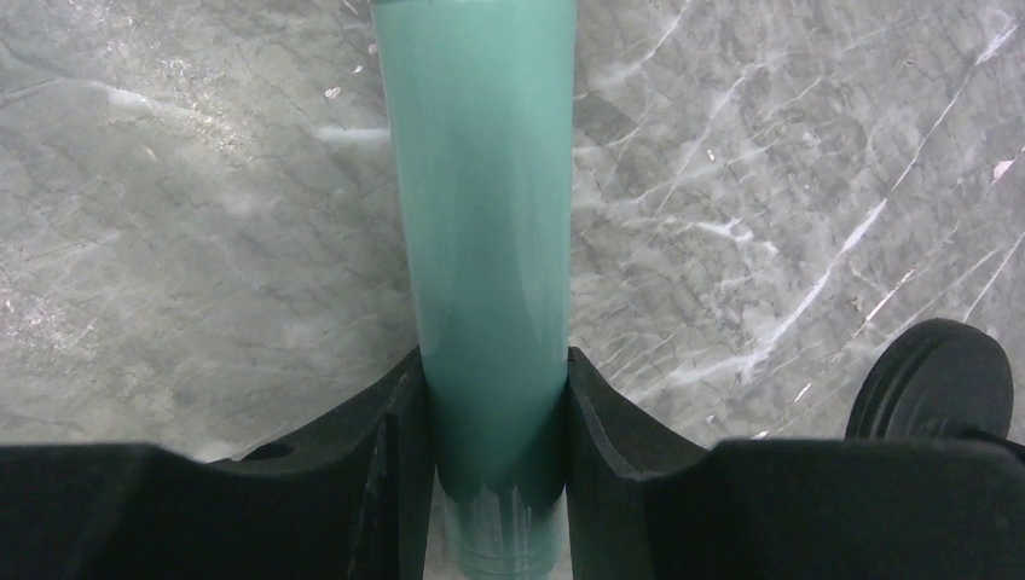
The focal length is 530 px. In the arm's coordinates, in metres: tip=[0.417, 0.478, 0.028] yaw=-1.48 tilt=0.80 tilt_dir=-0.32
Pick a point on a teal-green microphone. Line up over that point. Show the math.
Teal-green microphone: pixel (484, 230)
Spot straight below the gripper: (486, 342)
Offset right in the image ≈ -0.020 m
Offset up in the image ≈ 0.037 m
Image right, in the arm's axes = (cos(yaw), sin(yaw)) = (cos(-1.48), sin(-1.48)) = (0.091, -0.996)
Image up, in the arm's axes = (-sin(yaw), cos(yaw)) = (0.996, 0.091)
Move = offset right * image right + offset up * image up = -0.020 * (0.091, -0.996) + 0.037 * (0.996, 0.091) = (0.035, 0.023) m
Goal = tip + move = (0.417, 0.478) + (0.035, 0.023) = (0.452, 0.501) m
Length of the move = sqrt(0.035^2 + 0.023^2) = 0.042 m
Lined up to begin with (within 0.02 m)? 0.042 >= 0.02, so no
